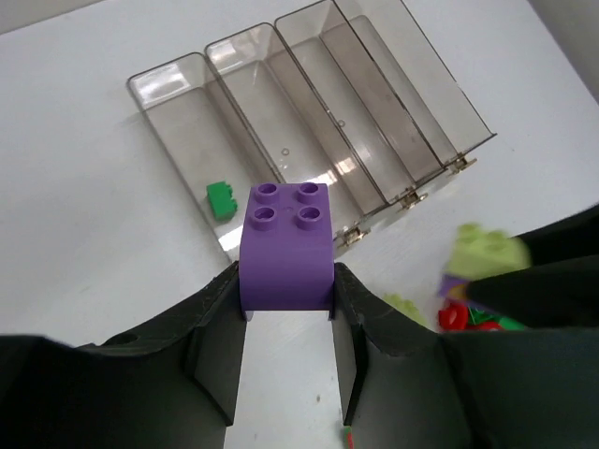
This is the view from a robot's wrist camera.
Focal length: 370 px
1. Can you tell me whether pixel column 285, row 383 or pixel column 389, row 338 is closer to the camera?
pixel column 389, row 338
2. Guess how far pixel column 91, row 123 is from the lens. Report lengths in mm. Roughly is fine. Don't use digits.
three hundred seventy-two millimetres
3. Find out if pixel column 513, row 356 is farther than 20 millimetres from the camera
Return a boolean.
true
4. Is the distance from the camera to pixel column 208, row 95 smaller than the distance from the camera to pixel column 546, row 177? Return a boolean.
true
5. What's the depth of pixel column 310, row 351 in this frame, in mm? Roughly is fine. Don't use digits.
three hundred eighty-one millimetres
6. Distance from pixel column 513, row 356 to pixel column 285, row 383, in mm? Roughly is fine. Don't use digits.
three hundred sixty-nine millimetres
7. Give the 3D distance separating pixel column 310, row 351 and pixel column 208, row 95. Report lengths in mm. Roughly is fine. Don't use digits.
two hundred ninety-eight millimetres
